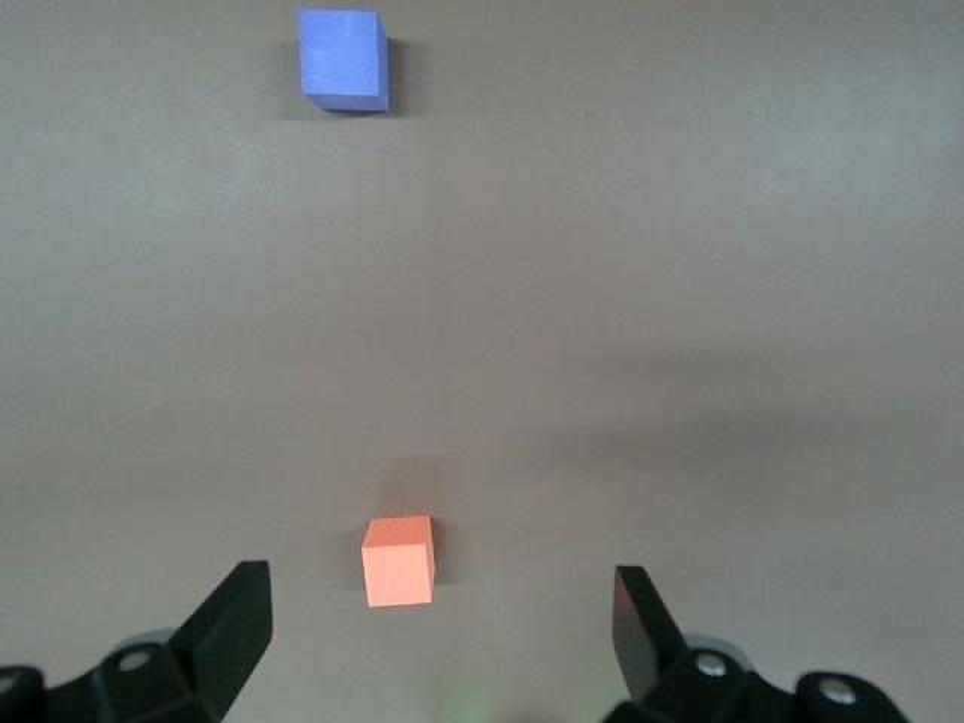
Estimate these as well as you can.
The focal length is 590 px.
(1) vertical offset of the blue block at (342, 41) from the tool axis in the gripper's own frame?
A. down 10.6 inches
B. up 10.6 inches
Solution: B. up 10.6 inches
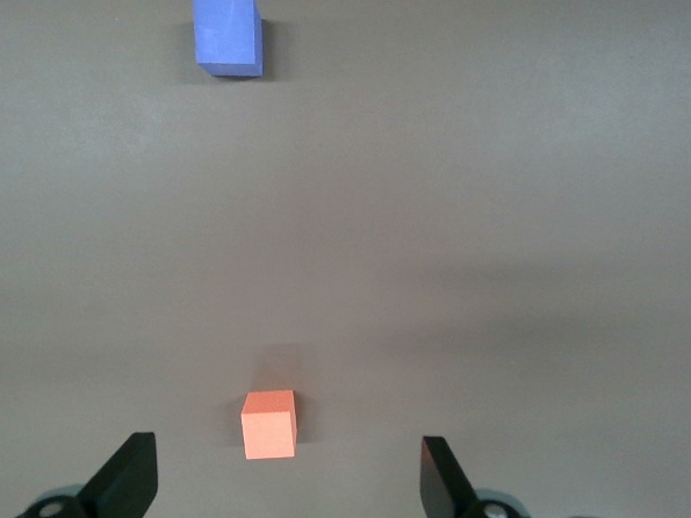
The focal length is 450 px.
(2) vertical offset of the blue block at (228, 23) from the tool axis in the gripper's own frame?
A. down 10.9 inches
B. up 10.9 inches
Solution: B. up 10.9 inches
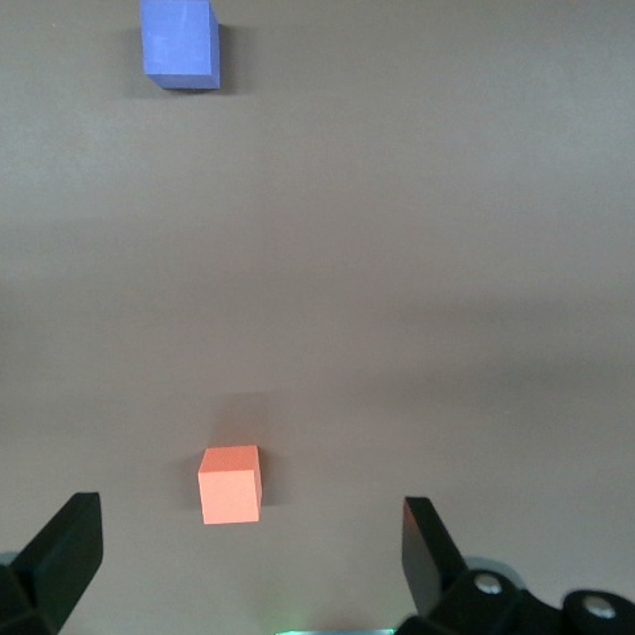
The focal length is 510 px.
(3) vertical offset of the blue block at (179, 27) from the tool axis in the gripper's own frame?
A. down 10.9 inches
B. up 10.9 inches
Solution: B. up 10.9 inches
